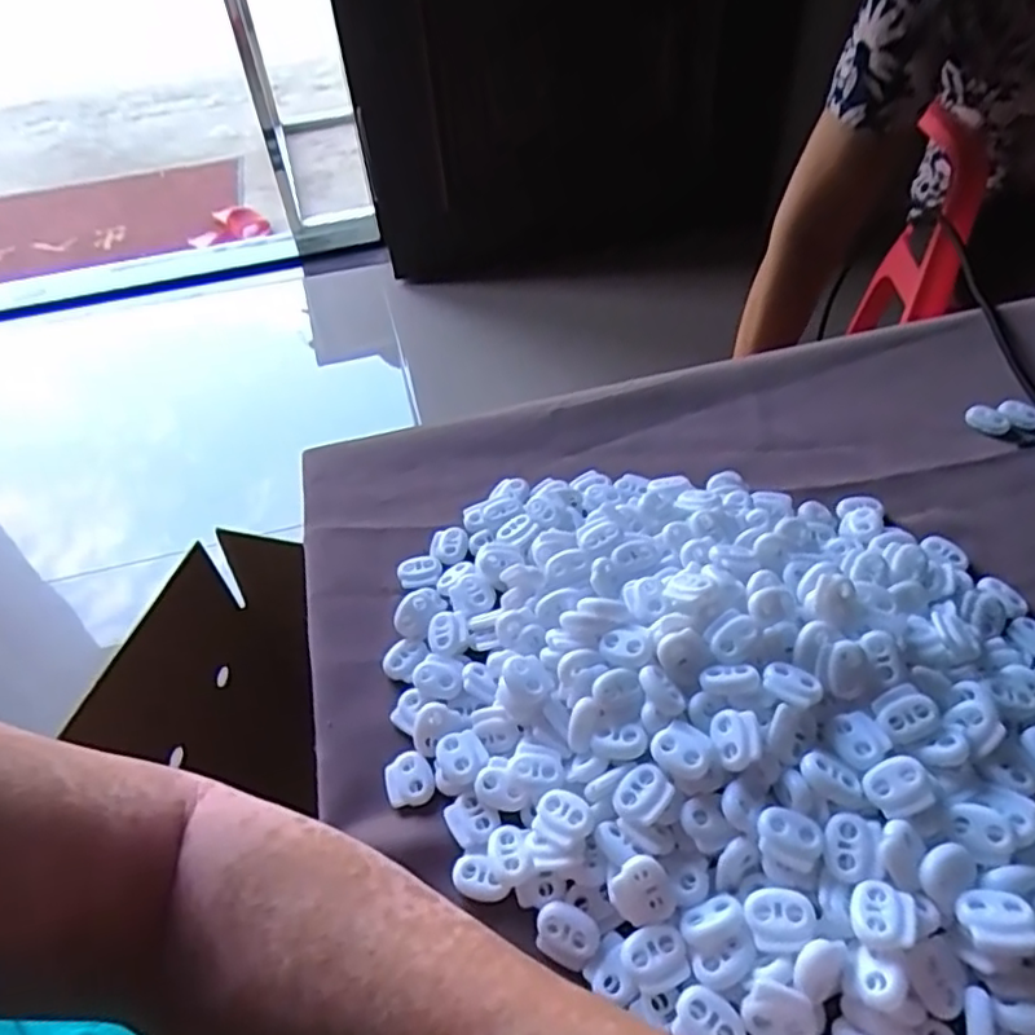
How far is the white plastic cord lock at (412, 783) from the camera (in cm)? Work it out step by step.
Edges: (409, 750), (409, 807)
Real span ≈ 2.3 cm
Span in the image = 807 − 750 = 57 px
Focal length ≈ 760 px
Depth = focal length × real span / span in the image = 760 × 2.3 / 57 = 30.7 cm
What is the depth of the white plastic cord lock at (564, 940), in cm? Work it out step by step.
Edges: (538, 914), (595, 953)
Real span ≈ 2.4 cm
Span in the image = √((595 − 538)² + (953 − 914)²) = 69 px
Depth = focal length × real span / span in the image = 760 × 2.4 / 69 = 26.4 cm
